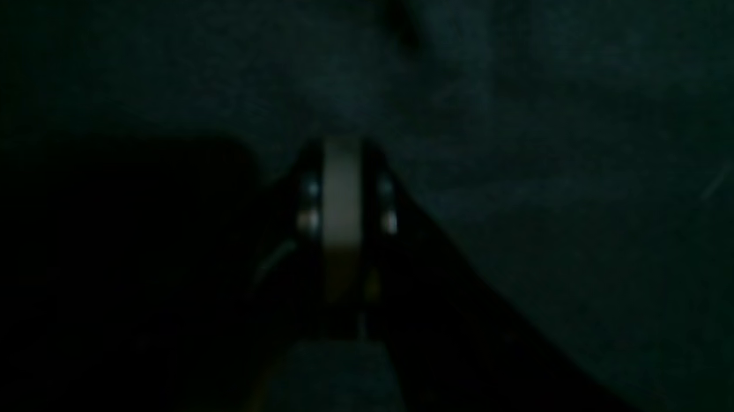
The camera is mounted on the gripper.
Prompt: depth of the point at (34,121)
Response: 13.3 cm

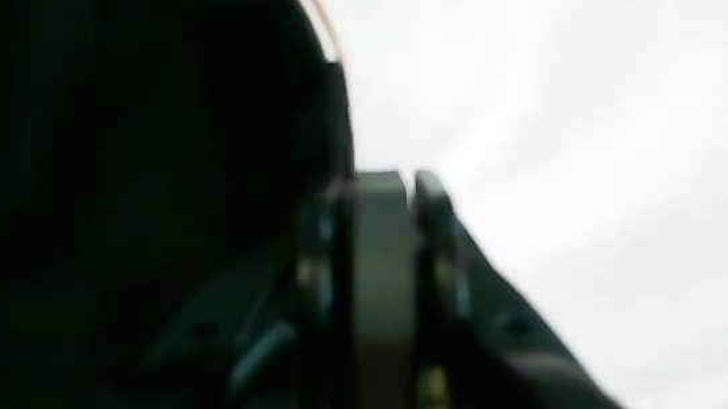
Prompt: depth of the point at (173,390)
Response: 7.4 cm

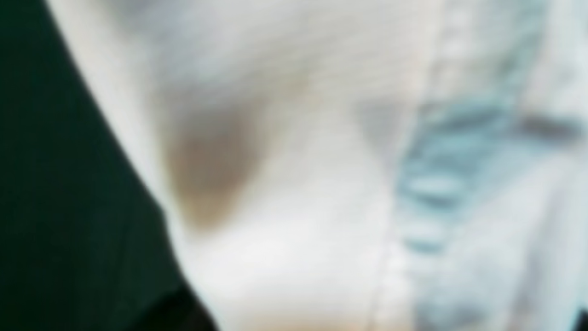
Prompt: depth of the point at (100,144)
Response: 19.6 cm

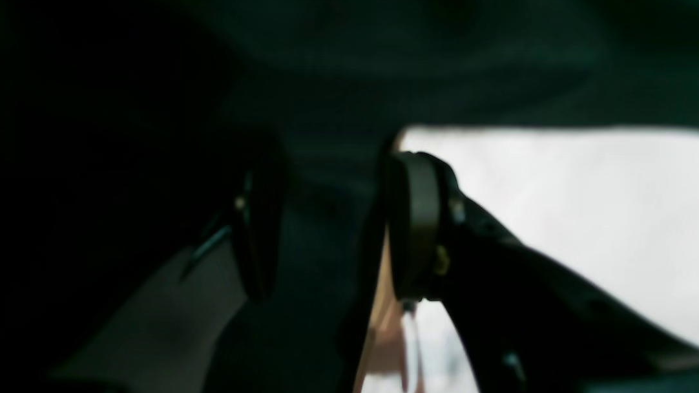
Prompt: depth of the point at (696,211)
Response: 16.0 cm

